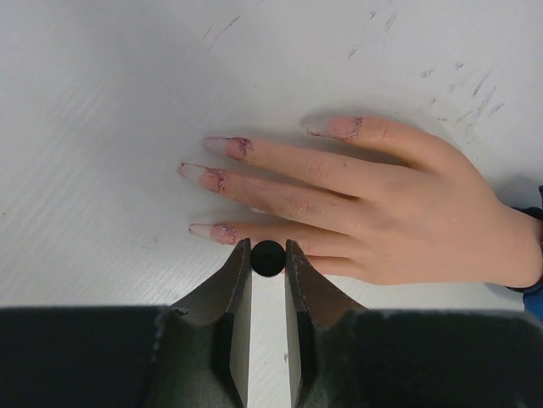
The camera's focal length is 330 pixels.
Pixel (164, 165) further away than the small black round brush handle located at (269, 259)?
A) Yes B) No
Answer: A) Yes
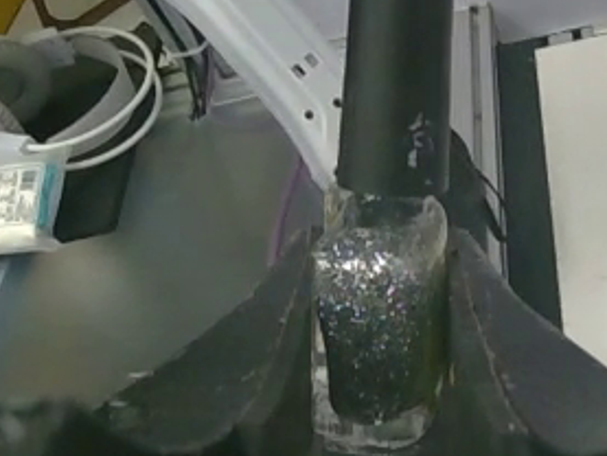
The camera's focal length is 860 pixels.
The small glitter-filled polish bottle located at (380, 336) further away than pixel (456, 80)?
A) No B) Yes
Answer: A) No
